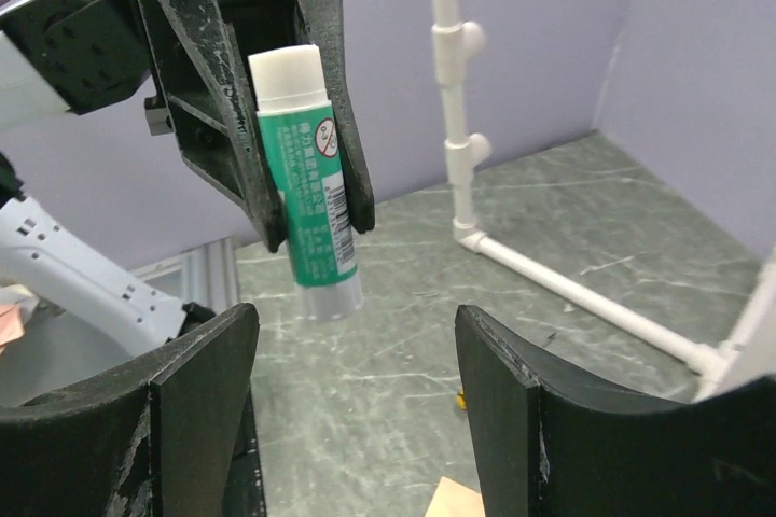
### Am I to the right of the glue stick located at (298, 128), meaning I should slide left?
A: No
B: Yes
B

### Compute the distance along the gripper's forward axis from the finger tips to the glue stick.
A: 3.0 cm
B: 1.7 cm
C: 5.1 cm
B

